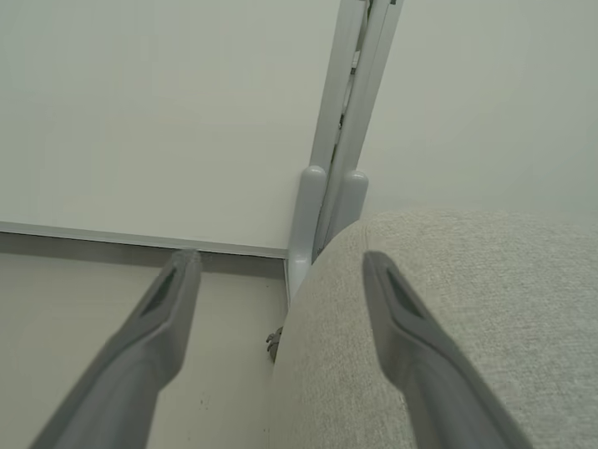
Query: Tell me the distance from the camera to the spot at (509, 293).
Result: 22.9 cm
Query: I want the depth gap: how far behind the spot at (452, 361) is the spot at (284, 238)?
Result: 61.9 cm
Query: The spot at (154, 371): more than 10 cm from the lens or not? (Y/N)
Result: N
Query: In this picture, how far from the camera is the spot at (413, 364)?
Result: 8.1 cm
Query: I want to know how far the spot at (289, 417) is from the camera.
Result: 26.7 cm
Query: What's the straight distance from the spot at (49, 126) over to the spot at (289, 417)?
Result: 53.1 cm
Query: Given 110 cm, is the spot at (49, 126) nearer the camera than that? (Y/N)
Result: Y
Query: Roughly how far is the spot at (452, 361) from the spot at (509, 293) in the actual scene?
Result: 17.4 cm
